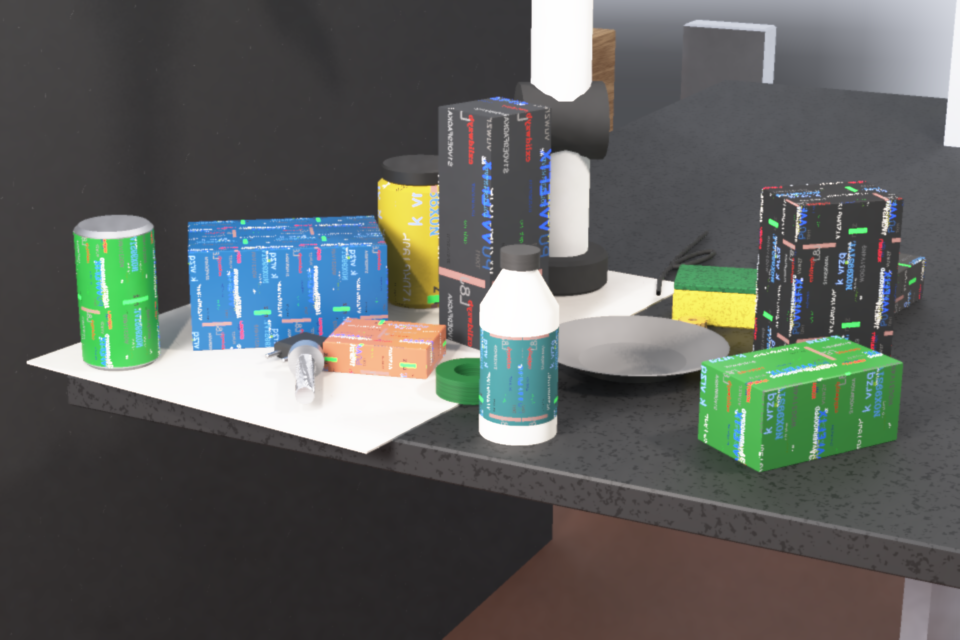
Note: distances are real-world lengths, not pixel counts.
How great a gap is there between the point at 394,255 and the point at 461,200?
0.488 feet

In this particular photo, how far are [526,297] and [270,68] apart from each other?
102.9cm

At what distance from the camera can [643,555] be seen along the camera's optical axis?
3.229 m

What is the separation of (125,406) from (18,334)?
1.537 ft

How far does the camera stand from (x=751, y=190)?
2094 mm

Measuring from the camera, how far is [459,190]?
1.469m

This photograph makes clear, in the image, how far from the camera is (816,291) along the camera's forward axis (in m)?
1.368

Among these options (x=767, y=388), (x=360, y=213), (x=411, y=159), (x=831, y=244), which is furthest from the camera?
(x=360, y=213)

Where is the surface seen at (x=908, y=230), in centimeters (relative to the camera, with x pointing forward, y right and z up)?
(191.1, 48.3, 10.1)

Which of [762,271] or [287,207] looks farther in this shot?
[287,207]

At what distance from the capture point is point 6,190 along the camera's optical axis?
1.783 metres

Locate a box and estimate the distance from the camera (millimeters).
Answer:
(488, 201), 1444 millimeters

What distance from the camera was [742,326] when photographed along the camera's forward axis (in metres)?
1.562

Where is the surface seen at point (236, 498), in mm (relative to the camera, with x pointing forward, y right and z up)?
(2265, -326, -239)

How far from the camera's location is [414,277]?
1596 mm

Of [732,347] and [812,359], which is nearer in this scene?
[812,359]

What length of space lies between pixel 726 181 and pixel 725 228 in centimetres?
23.9

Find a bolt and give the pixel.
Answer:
(305, 368)

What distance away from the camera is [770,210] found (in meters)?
1.388
